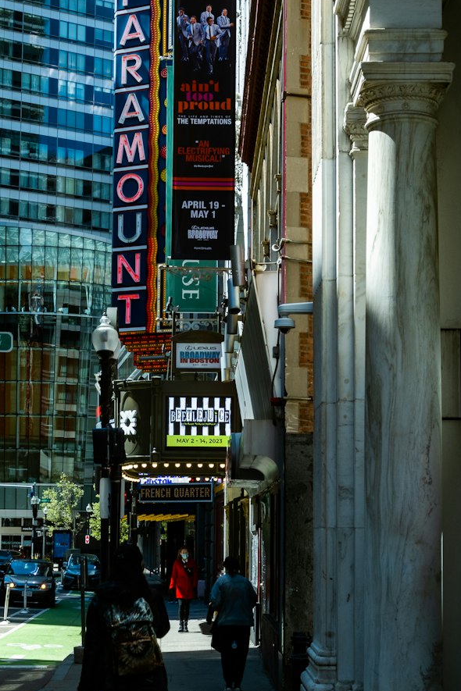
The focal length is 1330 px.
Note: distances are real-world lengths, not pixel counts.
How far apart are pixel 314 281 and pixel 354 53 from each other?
2.17 metres

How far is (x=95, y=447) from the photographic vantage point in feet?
69.8

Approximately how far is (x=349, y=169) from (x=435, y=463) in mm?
3294

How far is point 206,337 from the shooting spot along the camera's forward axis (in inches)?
1589

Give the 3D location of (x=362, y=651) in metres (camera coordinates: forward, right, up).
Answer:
(10.86, 1.08, -2.51)

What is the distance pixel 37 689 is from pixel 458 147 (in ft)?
34.4

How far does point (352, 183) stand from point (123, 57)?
27.6m

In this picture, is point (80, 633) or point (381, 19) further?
point (80, 633)

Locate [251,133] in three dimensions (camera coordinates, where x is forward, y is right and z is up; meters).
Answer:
(29.02, 0.46, 4.57)

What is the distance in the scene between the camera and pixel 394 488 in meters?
9.64

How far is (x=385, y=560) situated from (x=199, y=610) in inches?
1396

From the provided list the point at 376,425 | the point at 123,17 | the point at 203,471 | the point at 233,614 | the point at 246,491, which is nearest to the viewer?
the point at 376,425

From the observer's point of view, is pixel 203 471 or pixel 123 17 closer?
pixel 203 471

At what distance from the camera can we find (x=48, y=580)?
4343 cm

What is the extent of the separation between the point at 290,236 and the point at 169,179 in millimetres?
10721

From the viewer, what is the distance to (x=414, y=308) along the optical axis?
388 inches

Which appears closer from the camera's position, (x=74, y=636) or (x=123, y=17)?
(x=74, y=636)

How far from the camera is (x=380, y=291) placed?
32.8ft

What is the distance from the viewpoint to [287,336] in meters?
17.0

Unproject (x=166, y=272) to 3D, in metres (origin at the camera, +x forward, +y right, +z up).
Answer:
(38.80, -1.88, 2.11)

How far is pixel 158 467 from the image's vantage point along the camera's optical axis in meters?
32.0

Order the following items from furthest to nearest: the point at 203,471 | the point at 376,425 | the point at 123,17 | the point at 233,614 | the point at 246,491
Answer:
the point at 123,17 > the point at 203,471 > the point at 246,491 > the point at 233,614 > the point at 376,425

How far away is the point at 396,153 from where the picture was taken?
10071 millimetres
